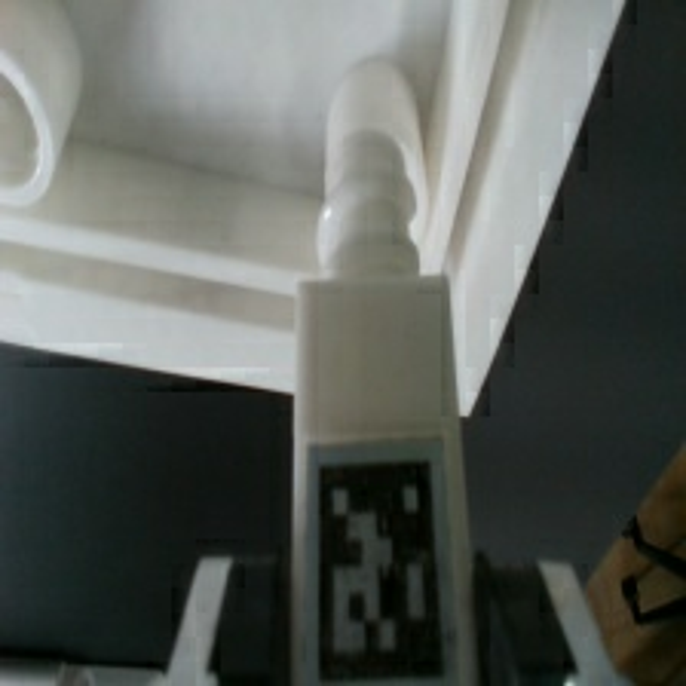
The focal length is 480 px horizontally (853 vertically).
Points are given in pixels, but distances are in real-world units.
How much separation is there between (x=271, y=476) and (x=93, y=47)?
151 millimetres

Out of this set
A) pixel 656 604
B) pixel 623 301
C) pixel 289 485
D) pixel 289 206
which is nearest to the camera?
pixel 289 206

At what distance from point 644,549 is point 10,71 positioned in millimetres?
2317

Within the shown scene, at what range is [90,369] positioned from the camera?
224 millimetres

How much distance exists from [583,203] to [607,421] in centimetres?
9.4

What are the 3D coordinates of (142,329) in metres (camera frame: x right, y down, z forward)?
(-0.075, -0.002, 0.176)

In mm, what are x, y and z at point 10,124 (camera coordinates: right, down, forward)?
(-102, -37, 147)

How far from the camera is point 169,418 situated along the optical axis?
0.24 m

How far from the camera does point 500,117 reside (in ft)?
0.48

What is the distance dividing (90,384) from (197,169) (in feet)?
0.32

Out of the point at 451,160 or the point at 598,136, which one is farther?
the point at 598,136

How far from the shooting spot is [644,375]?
24.1cm

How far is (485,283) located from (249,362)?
0.294 ft

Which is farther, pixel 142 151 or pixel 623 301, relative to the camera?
pixel 623 301

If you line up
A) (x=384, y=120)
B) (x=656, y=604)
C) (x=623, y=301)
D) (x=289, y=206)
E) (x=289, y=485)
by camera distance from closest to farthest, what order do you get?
(x=384, y=120), (x=289, y=206), (x=623, y=301), (x=289, y=485), (x=656, y=604)

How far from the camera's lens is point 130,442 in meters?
0.25

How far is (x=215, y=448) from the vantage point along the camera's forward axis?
0.831ft

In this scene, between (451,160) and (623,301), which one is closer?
(451,160)

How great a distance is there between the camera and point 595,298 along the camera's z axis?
217mm

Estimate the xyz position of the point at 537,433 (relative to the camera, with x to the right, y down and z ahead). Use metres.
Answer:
(0.101, 0.029, 0.258)

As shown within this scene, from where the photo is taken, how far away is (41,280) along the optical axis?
0.17 m

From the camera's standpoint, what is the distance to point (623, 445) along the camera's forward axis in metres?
0.27
